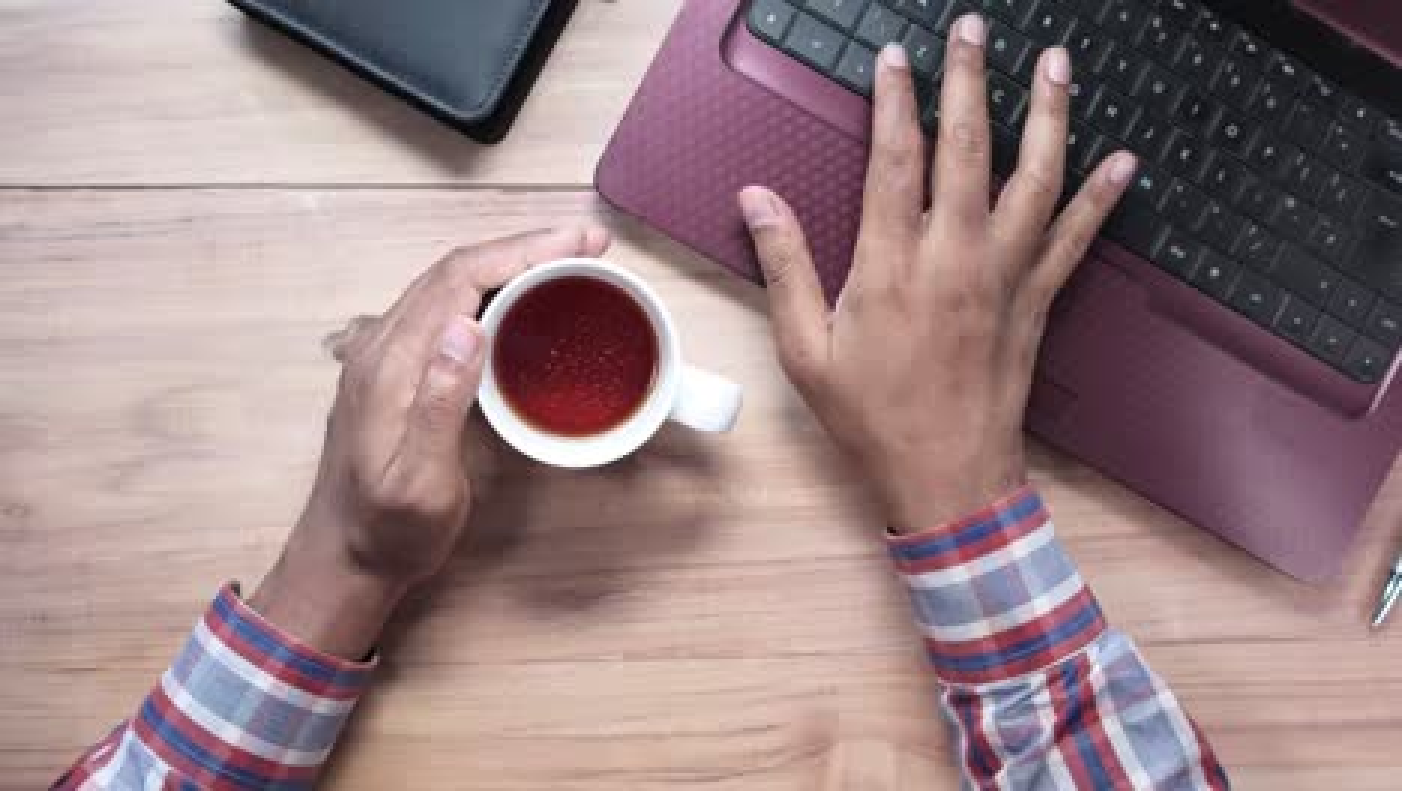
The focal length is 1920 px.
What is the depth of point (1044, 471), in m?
0.804
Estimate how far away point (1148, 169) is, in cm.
77.1
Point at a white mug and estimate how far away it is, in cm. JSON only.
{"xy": [657, 405], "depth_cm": 74.5}
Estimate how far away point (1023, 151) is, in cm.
76.4
